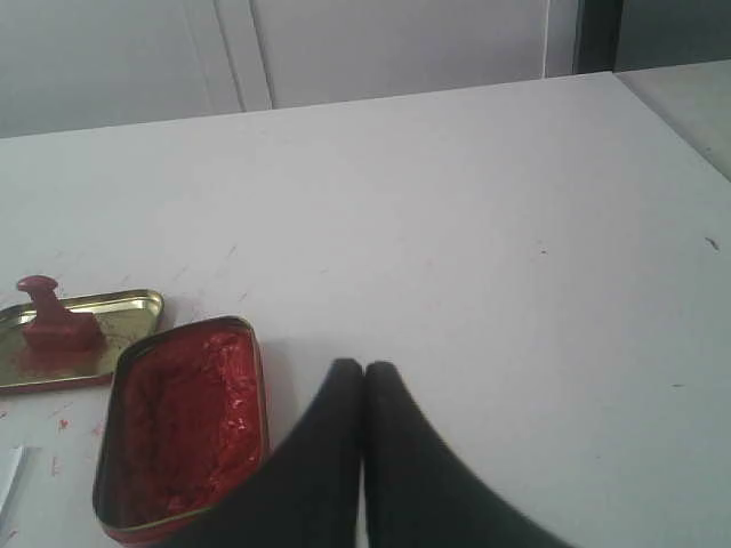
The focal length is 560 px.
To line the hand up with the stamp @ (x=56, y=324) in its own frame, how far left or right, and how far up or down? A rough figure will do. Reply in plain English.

The in-plane displacement from the gripper axis to the stamp @ (x=56, y=324) amounts to 21 cm left and 12 cm down.

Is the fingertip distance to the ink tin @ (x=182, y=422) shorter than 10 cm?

no

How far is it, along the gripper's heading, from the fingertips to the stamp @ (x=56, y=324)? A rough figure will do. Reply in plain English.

The remaining forward travel before the fingers are even with the stamp @ (x=56, y=324) is 26 cm.

